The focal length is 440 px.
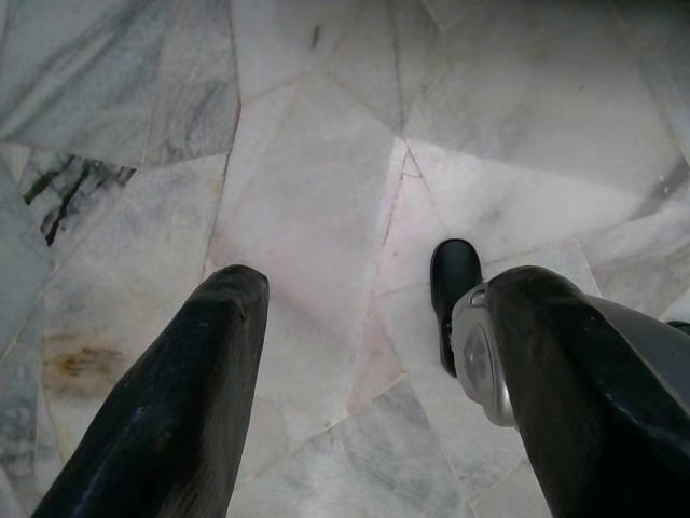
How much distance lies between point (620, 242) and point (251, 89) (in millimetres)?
571

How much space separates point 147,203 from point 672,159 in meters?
0.762

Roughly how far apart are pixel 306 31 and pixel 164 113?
25.4cm

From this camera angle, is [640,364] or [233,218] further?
[233,218]

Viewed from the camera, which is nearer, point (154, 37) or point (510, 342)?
point (510, 342)

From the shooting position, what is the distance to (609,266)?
601 millimetres

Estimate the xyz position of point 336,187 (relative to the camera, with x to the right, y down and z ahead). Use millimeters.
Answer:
(-19, -103, 646)

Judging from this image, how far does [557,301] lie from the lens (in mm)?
77

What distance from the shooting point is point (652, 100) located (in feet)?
1.915

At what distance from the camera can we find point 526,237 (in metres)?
0.610

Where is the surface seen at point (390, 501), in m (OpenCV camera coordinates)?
(0.061, 0.367, 0.658)

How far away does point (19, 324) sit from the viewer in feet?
2.446

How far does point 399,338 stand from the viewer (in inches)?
25.25

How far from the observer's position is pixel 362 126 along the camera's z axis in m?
0.636

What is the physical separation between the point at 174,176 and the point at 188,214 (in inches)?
2.50

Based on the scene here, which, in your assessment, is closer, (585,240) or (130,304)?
(585,240)

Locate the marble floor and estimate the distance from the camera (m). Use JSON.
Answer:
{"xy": [325, 162], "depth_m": 0.647}

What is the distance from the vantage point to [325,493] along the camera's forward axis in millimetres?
674
